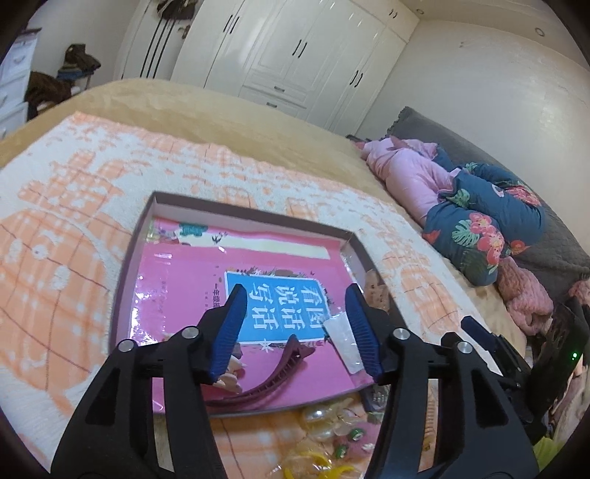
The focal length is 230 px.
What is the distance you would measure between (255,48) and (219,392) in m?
2.63

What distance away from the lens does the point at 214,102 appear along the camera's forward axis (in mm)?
906

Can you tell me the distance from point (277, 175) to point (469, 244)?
24.13 inches

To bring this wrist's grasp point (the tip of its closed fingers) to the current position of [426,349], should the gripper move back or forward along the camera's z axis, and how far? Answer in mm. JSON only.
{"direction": "back", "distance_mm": 63}

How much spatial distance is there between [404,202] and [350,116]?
2.23 metres

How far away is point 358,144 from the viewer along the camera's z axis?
5.545 ft

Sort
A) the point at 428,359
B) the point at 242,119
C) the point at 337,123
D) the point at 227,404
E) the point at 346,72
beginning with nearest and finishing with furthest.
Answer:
the point at 428,359
the point at 227,404
the point at 242,119
the point at 346,72
the point at 337,123

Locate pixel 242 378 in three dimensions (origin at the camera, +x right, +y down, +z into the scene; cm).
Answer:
(-4.4, 12.1, 15.9)

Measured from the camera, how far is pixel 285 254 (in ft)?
1.00

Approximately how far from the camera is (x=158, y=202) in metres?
0.23

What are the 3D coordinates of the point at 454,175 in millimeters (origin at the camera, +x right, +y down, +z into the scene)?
(612, -228, 689)

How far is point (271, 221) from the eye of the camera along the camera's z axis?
305 mm

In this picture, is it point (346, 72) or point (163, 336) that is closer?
point (163, 336)

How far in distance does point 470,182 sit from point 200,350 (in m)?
0.92

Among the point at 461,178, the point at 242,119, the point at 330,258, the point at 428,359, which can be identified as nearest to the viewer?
the point at 428,359

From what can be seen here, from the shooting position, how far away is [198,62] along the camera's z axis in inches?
65.69

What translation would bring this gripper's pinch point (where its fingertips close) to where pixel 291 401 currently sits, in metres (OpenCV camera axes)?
(-0.003, 0.111, 0.030)

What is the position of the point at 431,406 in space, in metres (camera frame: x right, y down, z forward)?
(0.176, 0.220, 0.186)

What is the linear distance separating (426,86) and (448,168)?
1310 mm

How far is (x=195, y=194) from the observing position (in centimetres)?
31.5

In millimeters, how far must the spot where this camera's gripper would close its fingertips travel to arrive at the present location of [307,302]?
134

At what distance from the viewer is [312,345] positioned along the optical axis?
0.22m

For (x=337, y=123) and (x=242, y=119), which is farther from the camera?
(x=337, y=123)

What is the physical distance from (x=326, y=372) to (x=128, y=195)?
1.062 feet

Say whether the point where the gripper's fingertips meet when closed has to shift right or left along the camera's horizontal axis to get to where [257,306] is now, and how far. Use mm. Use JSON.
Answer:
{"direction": "left", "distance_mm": 37}

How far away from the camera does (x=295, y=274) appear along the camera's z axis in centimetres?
28.3

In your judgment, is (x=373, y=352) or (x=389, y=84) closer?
(x=373, y=352)
